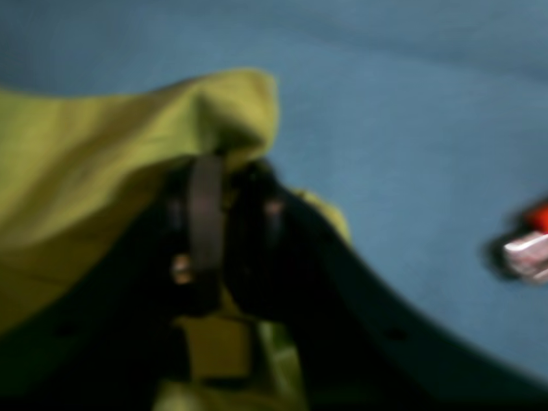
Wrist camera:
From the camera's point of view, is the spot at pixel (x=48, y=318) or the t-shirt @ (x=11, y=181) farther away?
The t-shirt @ (x=11, y=181)
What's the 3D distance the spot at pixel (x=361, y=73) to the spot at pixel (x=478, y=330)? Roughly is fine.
11 cm
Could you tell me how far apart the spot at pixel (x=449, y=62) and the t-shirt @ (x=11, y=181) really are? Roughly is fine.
16 cm
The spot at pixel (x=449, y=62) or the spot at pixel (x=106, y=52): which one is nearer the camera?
The spot at pixel (x=106, y=52)
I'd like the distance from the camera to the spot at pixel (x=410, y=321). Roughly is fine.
6 cm
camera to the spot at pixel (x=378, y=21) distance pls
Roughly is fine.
14 cm
